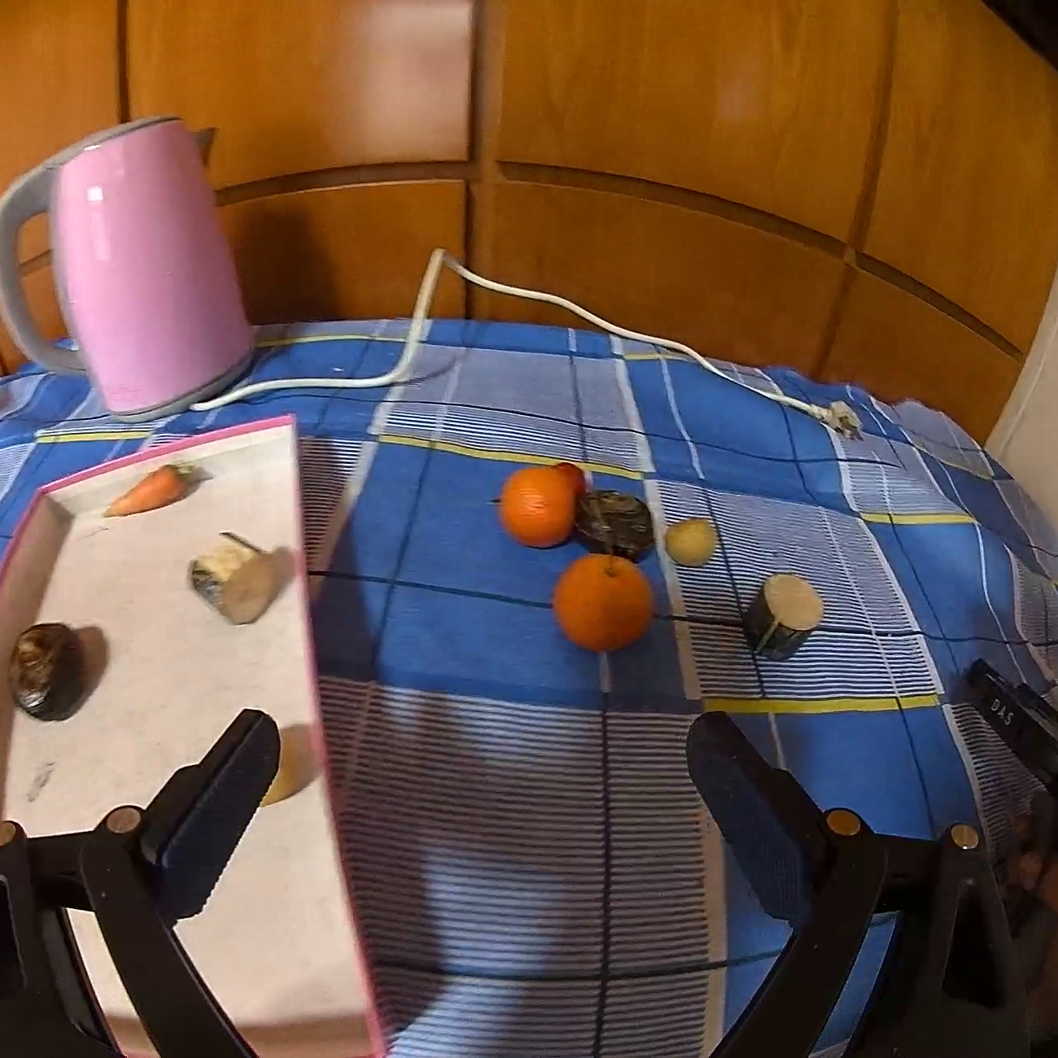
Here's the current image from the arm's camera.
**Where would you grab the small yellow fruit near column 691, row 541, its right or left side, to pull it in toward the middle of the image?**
left

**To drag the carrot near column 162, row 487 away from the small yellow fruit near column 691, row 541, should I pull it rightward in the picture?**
no

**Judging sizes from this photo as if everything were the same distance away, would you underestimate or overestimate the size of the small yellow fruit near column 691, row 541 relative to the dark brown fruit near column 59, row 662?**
underestimate

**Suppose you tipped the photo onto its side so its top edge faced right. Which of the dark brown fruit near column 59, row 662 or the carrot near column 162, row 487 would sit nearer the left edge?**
the dark brown fruit

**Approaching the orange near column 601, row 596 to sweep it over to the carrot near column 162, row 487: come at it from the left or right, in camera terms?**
right

